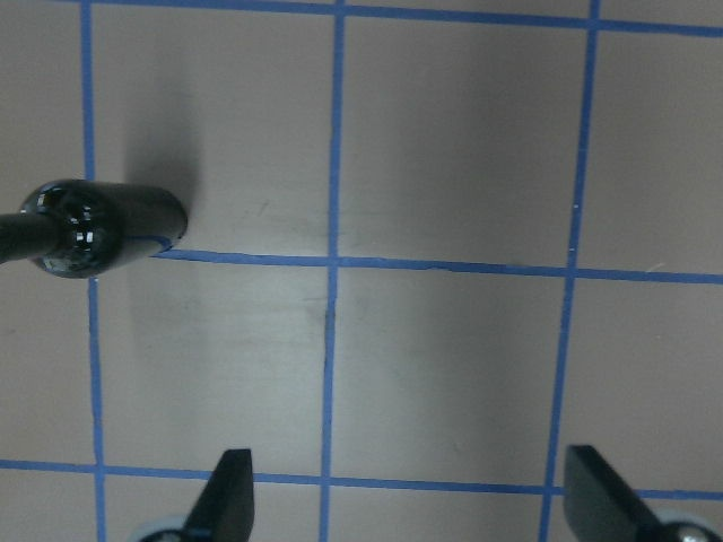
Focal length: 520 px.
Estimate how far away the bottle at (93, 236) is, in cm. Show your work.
Real span ≈ 6.7 cm
Edge pixels: (93, 182), (93, 274)
Apparent span = 274 − 182 = 92 px
Distance = focal length × real span ÷ apparent span = 520 × 6.7 ÷ 92 = 37.9 cm
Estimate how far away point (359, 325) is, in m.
0.54
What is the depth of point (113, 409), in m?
0.55
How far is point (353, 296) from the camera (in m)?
0.53
